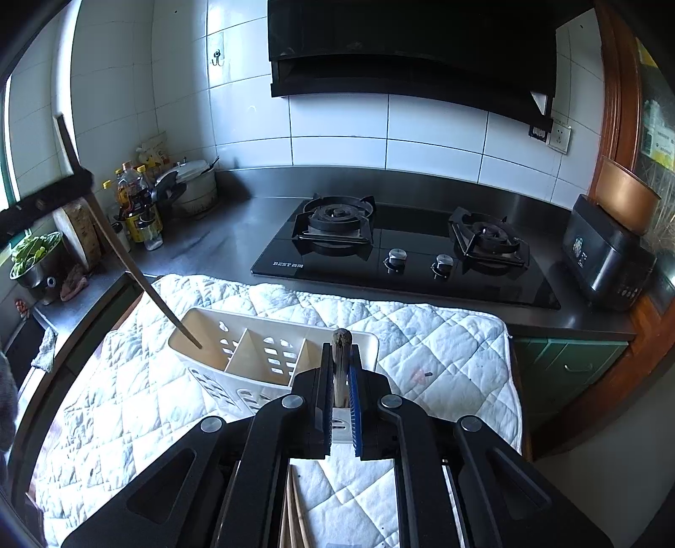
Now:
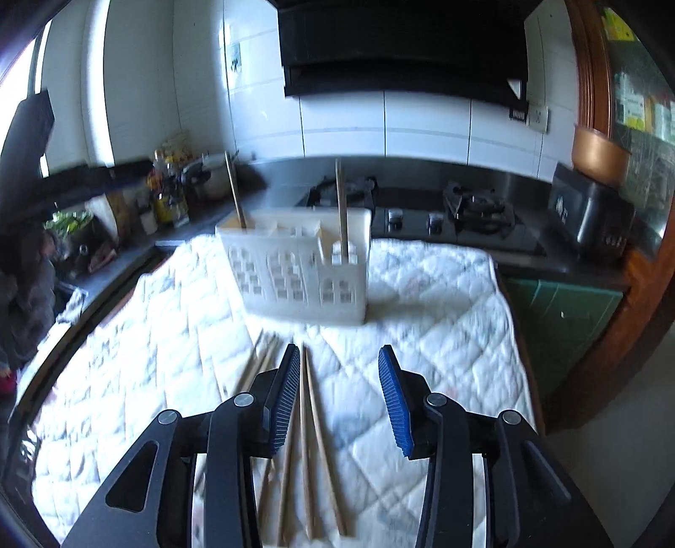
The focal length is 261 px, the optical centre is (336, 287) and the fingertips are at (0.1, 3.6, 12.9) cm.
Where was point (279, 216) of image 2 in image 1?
[252, 324]
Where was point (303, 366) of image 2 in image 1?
[290, 490]
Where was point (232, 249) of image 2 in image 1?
[193, 370]
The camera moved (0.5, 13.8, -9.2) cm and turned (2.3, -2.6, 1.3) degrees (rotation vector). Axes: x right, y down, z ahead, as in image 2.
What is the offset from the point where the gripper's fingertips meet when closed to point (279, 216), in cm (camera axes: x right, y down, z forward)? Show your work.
Same point in image 1: (252, 324)
Lens distortion: small
With the camera's turn undone = (252, 324) rotated by (-2.3, 2.6, -1.3) degrees = (265, 336)
Disparity in y = 336 - 216 = 120 px
Pixels from centre = 336 - 287 = 49 px
Depth = (focal length * move down - pixels from centre * move ahead) / disparity = (261 * 13.8 - 49 * (-9.2)) / 120 = (3601.8 - (-450.8)) / 120 = 4052.6 / 120 = 33.8 cm
Right of the camera ~ -7.8 cm
Down from the camera ~ -9.6 cm
From the fingertips = (right, down, depth) - fingertips = (-7.8, -9.6, 33.8) - (0.1, 3.6, 12.9) = (-7.9, -13.2, 20.9) cm
If I closed now, would that point be between the fingertips? no
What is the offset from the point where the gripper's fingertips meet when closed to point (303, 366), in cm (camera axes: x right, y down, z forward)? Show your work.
Same point in image 1: (290, 490)
Lens distortion: too large to triangulate
Estimated depth ~ 29.8 cm
Right of the camera ~ -4.0 cm
Down from the camera ~ 9.5 cm
From the fingertips = (right, down, depth) - fingertips = (-4.0, 9.5, 29.8) - (0.1, 3.6, 12.9) = (-4.1, 5.9, 16.9) cm
If I closed now, would that point be between the fingertips? no
